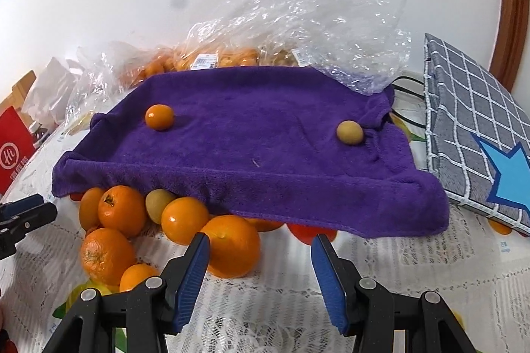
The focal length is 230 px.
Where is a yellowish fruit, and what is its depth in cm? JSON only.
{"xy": [350, 133], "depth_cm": 20.0}
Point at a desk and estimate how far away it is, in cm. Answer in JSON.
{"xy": [294, 337], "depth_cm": 11.0}
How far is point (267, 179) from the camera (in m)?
0.146
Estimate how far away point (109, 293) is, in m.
0.129
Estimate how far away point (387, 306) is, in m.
0.061
